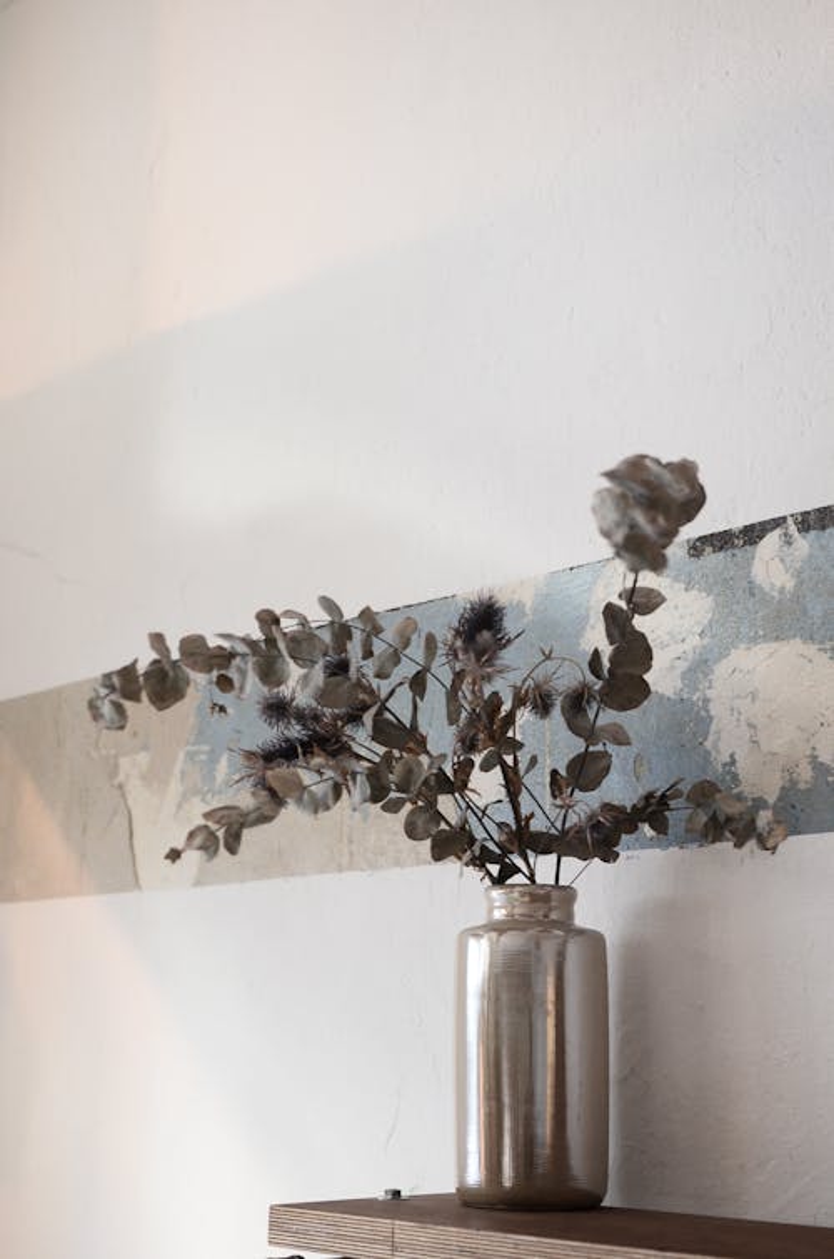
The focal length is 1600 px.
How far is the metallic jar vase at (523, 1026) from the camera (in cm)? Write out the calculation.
Edges: (533, 885), (531, 1208)
Real size ≈ 24.9 cm
Size in pixels = sqrt((533 - 531)^2 + (1208 - 885)^2) = 323 px
Depth = focal length * real size / size in pixels = 1600 * 24.9 / 323 = 123.3 cm
